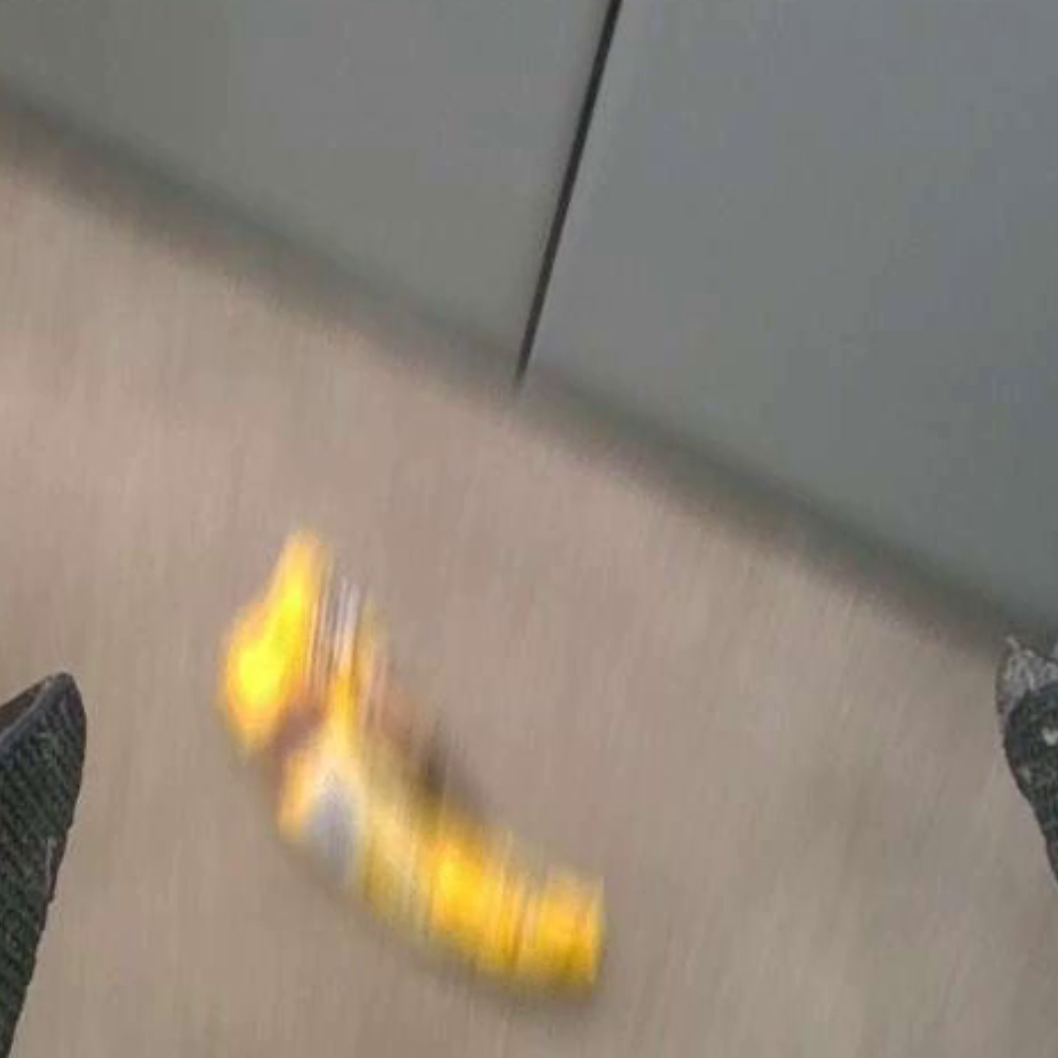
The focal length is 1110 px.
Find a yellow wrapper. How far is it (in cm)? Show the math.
Location: (401, 817)
Edge pixels: (241, 614), (548, 995)
Apparent size = √((548 − 241)² + (995 − 614)²) = 489 px
Real size ≈ 20.7 cm
Depth = focal length × real size ÷ apparent size = 1110 × 20.7 ÷ 489 = 47.0 cm
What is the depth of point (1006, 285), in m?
0.653
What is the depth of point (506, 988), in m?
0.444
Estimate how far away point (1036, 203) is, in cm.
63.0
